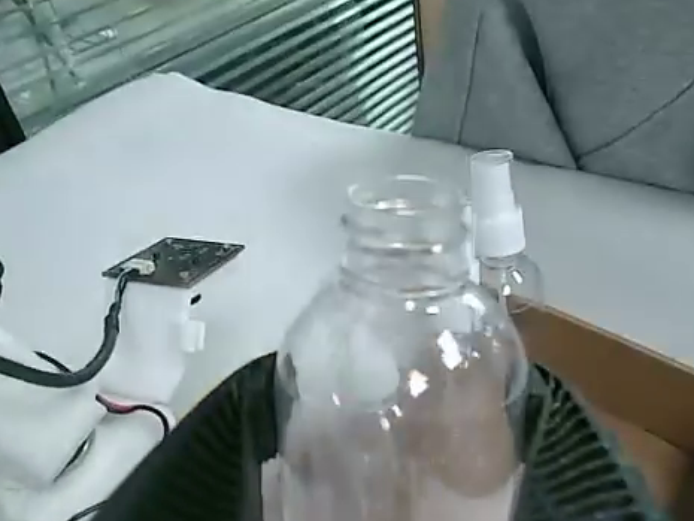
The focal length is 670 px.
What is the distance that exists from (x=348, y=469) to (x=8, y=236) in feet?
1.625

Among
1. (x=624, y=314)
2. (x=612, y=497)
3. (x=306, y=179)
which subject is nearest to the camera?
(x=612, y=497)

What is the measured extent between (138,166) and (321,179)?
0.167 m

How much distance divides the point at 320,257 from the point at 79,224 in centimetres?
19.8

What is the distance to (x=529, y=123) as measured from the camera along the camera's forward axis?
50.0 cm

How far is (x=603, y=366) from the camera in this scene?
1.043 feet

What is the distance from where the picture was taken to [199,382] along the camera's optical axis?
399 mm

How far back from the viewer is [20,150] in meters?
0.649

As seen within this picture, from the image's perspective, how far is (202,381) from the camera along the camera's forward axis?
40.0cm

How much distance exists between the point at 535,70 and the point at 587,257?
13.4cm

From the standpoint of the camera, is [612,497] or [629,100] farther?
[629,100]

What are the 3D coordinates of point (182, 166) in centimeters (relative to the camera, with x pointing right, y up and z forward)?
(-14.2, 8.2, 60.3)

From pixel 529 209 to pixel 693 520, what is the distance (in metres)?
0.265

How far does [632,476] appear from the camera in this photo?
0.092 metres

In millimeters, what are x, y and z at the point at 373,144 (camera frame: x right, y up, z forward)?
(24, 104, 603)

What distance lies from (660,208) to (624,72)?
109mm

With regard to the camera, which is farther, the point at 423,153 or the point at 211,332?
the point at 423,153

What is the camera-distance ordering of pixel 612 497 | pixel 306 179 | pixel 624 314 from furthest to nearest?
1. pixel 306 179
2. pixel 624 314
3. pixel 612 497

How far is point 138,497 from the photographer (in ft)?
0.304

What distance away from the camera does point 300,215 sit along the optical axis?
527mm

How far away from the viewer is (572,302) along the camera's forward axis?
0.424 m

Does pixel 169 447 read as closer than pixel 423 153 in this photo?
Yes

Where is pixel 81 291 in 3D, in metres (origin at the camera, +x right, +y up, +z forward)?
(-0.181, -0.022, 0.477)
